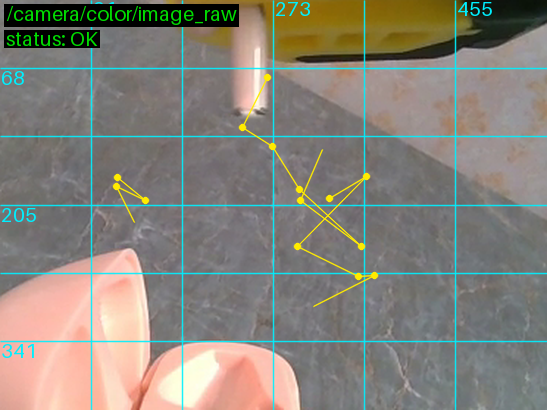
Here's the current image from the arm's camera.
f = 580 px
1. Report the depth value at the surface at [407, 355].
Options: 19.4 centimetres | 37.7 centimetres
37.7 centimetres
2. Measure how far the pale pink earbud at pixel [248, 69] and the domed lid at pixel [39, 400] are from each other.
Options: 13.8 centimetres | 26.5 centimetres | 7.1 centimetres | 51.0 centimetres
7.1 centimetres
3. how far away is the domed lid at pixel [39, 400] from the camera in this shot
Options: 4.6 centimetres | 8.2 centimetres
4.6 centimetres
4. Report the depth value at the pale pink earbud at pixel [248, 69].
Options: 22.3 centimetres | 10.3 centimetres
10.3 centimetres
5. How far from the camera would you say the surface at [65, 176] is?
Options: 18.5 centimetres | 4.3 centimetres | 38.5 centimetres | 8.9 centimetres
38.5 centimetres
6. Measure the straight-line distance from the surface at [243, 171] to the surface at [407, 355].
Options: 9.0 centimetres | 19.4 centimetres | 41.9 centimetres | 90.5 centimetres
19.4 centimetres
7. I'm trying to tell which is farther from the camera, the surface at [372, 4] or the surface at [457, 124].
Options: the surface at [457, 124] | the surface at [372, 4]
the surface at [457, 124]
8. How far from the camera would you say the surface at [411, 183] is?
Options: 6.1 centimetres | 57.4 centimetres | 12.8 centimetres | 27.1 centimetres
57.4 centimetres
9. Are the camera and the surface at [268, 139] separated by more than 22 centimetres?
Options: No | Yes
Yes
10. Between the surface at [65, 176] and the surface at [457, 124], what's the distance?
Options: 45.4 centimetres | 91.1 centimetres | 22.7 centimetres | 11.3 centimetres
45.4 centimetres
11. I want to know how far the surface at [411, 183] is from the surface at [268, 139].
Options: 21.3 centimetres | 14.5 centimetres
14.5 centimetres
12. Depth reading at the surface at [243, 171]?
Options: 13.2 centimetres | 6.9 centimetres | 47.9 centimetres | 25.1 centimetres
47.9 centimetres
